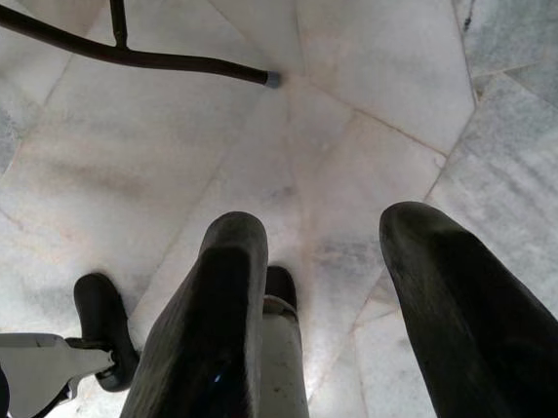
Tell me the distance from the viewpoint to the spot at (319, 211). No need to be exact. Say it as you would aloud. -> Sixty-three centimetres
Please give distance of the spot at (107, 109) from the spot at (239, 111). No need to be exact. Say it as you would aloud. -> Twenty-three centimetres
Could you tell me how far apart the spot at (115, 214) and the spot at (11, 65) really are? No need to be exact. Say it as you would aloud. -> Thirty-two centimetres
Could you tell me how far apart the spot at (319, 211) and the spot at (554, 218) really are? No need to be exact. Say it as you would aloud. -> Thirty-seven centimetres
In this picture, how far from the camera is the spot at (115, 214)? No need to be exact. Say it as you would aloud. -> Sixty-five centimetres
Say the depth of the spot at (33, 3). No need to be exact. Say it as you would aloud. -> Sixty-seven centimetres
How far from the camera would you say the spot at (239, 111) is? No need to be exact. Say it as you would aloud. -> Sixty-five centimetres
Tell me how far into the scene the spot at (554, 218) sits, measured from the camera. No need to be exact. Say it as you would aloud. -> Sixty-two centimetres
